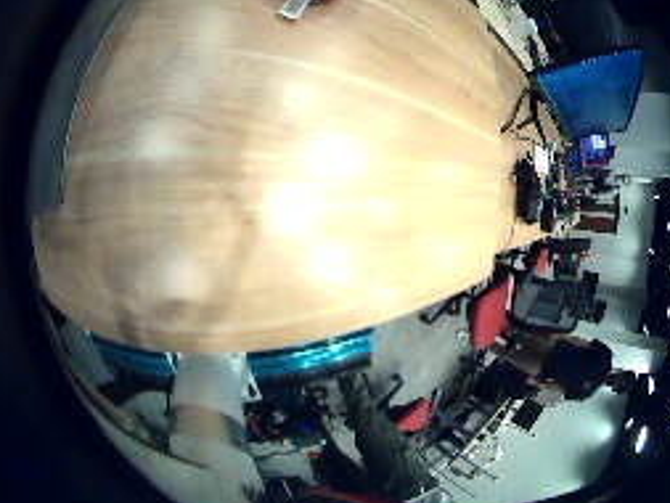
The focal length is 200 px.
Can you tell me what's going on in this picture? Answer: A sideways fisheye view shows a mostly bare, shiny wooden tabletop in a room with screens, chairs and assorted equipment in the background.
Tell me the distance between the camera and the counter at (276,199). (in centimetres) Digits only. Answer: 19.3
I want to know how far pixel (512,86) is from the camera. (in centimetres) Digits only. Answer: 32.8
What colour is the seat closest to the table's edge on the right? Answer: Red
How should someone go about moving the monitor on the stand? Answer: Hold it firmly by its stand and frame with both hands, keeping pressure off the screen.
